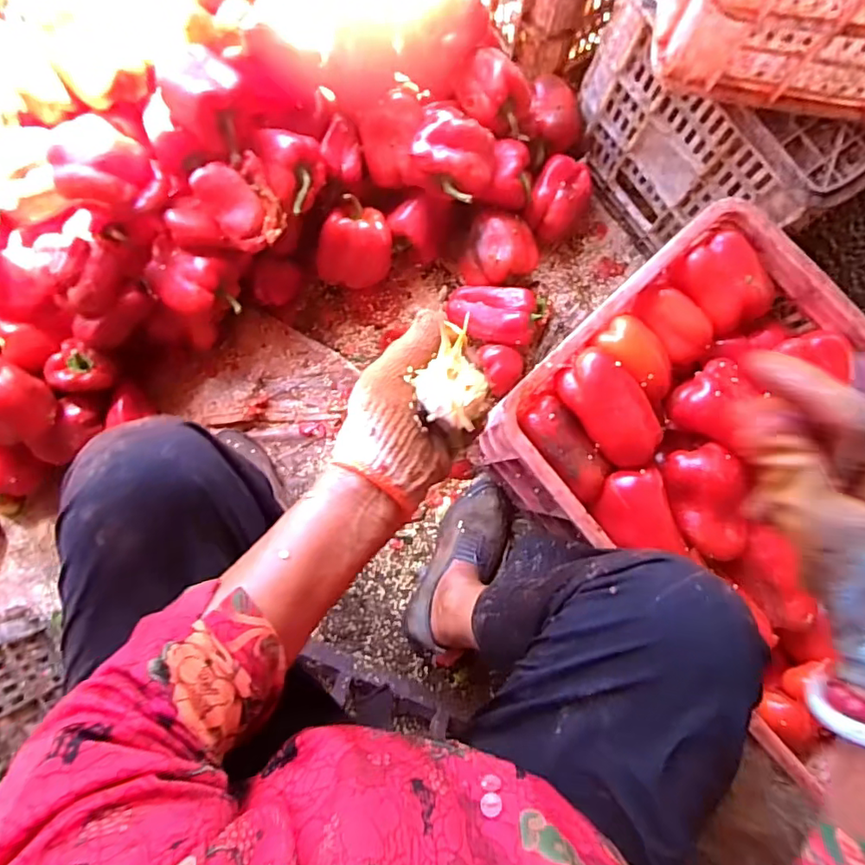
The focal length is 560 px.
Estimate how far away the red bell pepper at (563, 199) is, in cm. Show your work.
Opposite edges: (574, 158), (543, 244)
Real size ≈ 13.4 cm
Size in pixels = sqrt((574 - 543)^2 + (244 - 158)^2) = 91 px
Depth = focal length * real size / size in pixels = 560 * 13.4 / 91 = 82.5 cm
